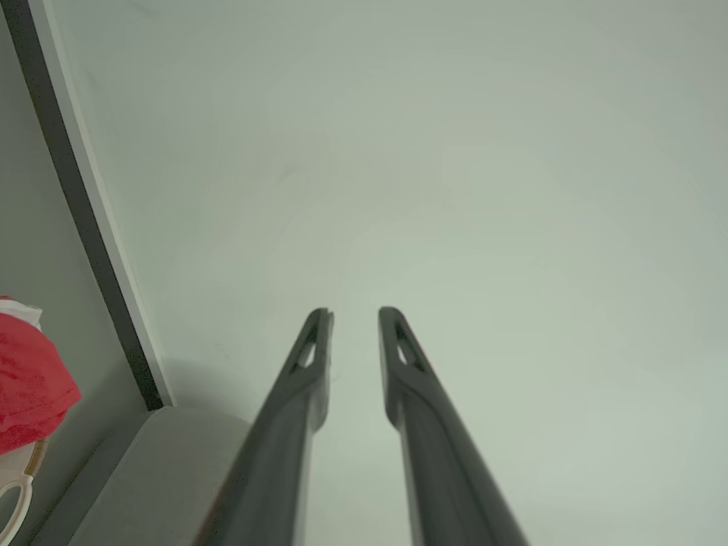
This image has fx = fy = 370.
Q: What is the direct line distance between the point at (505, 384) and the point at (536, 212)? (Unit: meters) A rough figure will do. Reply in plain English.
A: Between the point at (505, 384) and the point at (536, 212), the distance is 0.36 meters.
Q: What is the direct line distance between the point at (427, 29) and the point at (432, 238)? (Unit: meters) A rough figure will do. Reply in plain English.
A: Between the point at (427, 29) and the point at (432, 238), the distance is 0.29 meters.
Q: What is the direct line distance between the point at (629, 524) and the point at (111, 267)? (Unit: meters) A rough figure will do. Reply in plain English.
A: Between the point at (629, 524) and the point at (111, 267), the distance is 1.38 meters.
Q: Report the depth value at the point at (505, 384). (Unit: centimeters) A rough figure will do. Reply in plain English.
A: From the lens, the point at (505, 384) is about 76 centimeters away.
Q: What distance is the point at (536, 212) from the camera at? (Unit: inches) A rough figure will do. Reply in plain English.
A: The camera sees the point at (536, 212) at a depth of 23 inches.
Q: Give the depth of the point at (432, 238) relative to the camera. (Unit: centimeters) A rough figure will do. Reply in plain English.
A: Relative to the camera, the point at (432, 238) sits at a depth of 61 centimeters.
